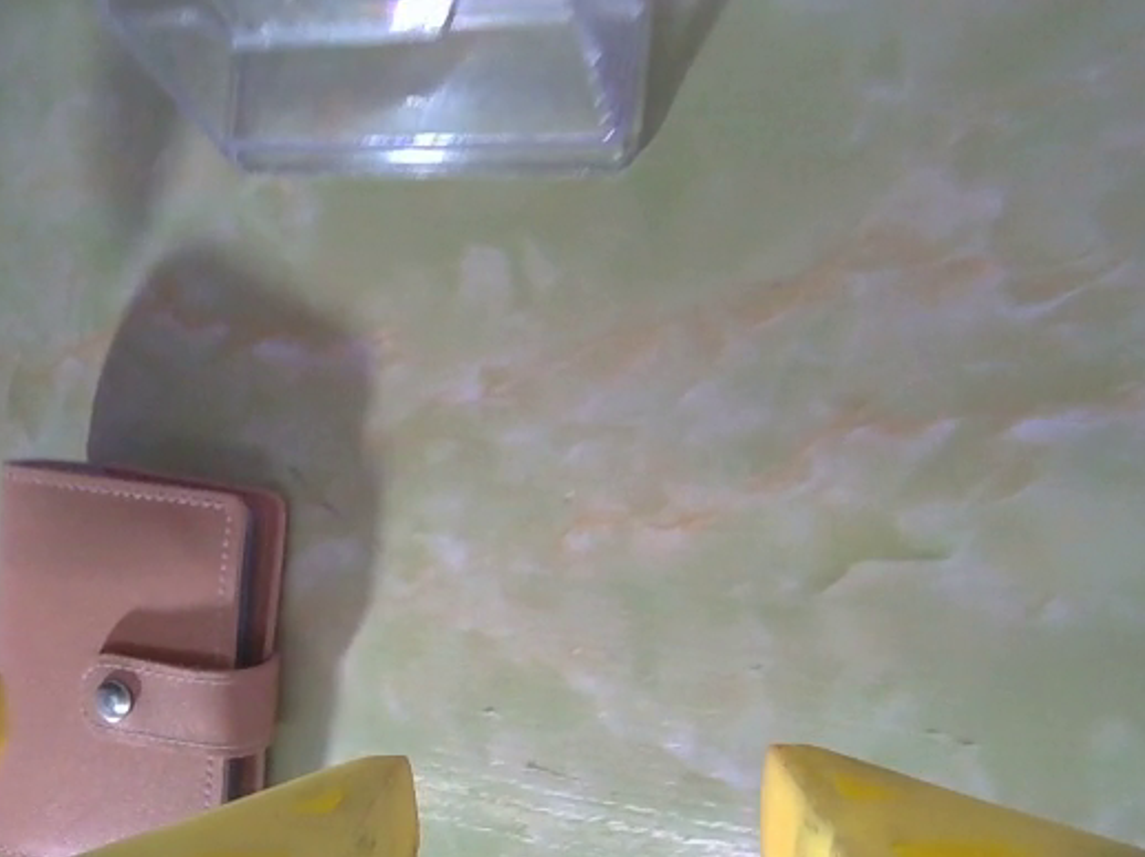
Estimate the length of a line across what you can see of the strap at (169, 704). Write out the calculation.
Physical span ≈ 4.6 cm
Edges: (82, 703), (274, 706)
Apparent span = √((274 − 82)² + (706 − 703)²) = 192 px
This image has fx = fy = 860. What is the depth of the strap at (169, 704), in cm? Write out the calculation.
Distance = focal length × physical span / apparent span = 860 × 4.6 / 192 = 20.6 cm
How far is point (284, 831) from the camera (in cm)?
7.3
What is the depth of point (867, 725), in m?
0.182
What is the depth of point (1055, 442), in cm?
17.0
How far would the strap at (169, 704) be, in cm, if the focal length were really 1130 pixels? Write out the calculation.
Distance = focal length × physical span / apparent span = 1130 × 4.6 / 192 = 27.1 cm
